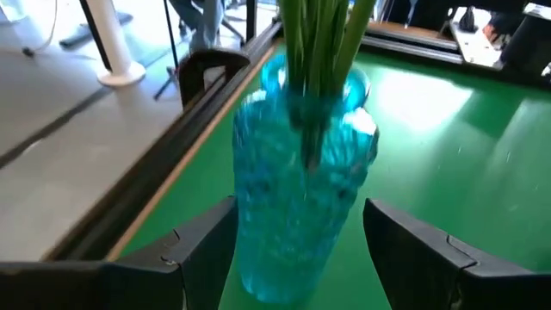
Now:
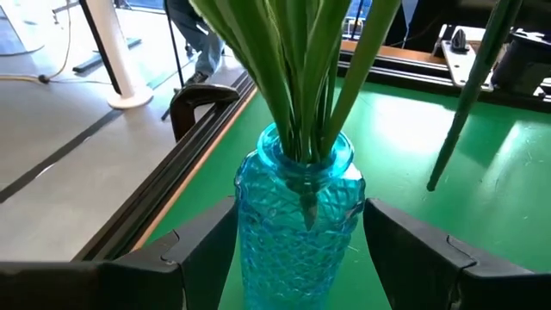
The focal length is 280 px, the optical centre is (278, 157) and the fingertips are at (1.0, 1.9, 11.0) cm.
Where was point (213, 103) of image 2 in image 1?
[222, 67]
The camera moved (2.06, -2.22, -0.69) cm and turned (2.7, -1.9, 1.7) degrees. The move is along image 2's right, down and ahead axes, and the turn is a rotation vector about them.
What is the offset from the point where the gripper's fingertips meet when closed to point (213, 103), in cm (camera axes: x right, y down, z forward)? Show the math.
Match in image 1: (222, 67)
Lens distortion: small
Without the rotation = (222, 67) rotated by (-2.7, 1.9, -1.7) degrees = (230, 83)
Shift in y = 83 − 103 = -20 px
Pixels from centre = 83 − 157 = -74 px
Depth = (focal length × move down − pixels from centre × move ahead) ÷ shift = (280 × (-2.22) − (-74) × (-0.69)) ÷ (-20) = (-621.6 − 51.06) ÷ (-20) = -672.66 ÷ (-20) = 33.6 cm
Right of the camera = (x − centre x) × depth ÷ focal length = (213 − 278) × 33.6 ÷ 280 = -7.8 cm
Down from the camera = (y − centre y) × depth ÷ focal length = (103 − 157) × 33.6 ÷ 280 = -6.5 cm
From the fingertips = (right, down, depth) − fingertips = (-7.8, -6.5, 33.6) − (1.0, 1.9, 11.0) = (-8.8, -8.4, 22.6) cm
Between the fingers? no
